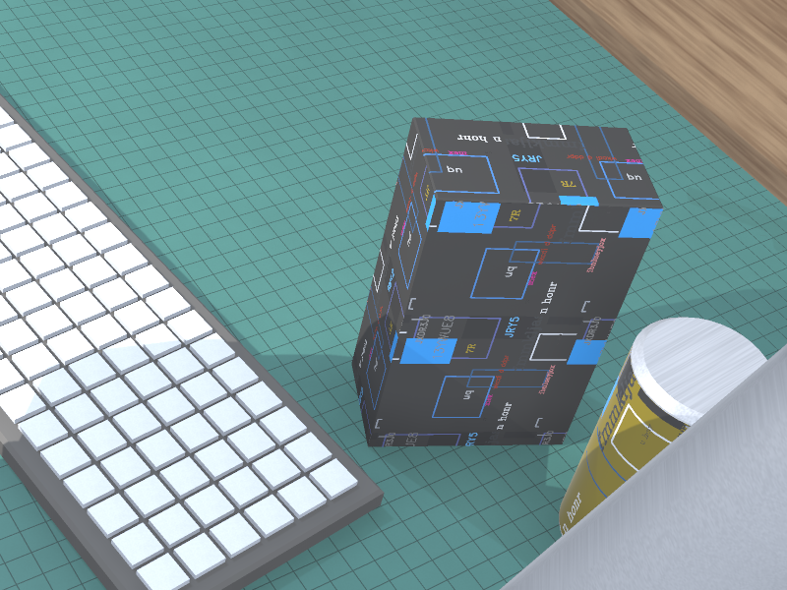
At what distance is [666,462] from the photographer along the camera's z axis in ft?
1.060

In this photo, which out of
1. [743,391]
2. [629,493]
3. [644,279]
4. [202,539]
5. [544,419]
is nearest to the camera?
[743,391]

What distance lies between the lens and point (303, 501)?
61.8cm

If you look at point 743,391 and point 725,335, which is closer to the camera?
point 743,391

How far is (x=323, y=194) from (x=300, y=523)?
25.0cm

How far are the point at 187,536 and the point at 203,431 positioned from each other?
0.059 metres

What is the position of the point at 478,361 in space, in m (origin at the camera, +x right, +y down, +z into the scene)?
(0.040, 0.031, 0.638)

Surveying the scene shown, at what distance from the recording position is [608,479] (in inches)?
23.76

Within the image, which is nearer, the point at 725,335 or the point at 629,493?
the point at 629,493

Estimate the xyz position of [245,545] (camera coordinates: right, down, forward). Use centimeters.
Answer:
(-6.5, 10.9, 59.5)

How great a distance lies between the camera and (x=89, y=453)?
0.618 metres

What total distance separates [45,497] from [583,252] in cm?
26.0

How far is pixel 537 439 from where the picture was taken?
68.9 centimetres

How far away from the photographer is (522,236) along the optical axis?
584mm

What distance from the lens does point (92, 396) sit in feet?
2.104

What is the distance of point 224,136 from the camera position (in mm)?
824

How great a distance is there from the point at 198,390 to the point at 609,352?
23.5 cm

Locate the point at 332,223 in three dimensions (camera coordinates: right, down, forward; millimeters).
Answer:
(-35, -41, 786)

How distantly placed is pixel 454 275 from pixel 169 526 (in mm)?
166

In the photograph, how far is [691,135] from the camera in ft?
3.020

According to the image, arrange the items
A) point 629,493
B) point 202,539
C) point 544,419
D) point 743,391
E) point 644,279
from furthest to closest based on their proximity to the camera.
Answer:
1. point 644,279
2. point 544,419
3. point 202,539
4. point 629,493
5. point 743,391

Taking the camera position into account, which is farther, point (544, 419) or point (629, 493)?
point (544, 419)

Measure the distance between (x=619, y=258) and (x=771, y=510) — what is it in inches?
12.55
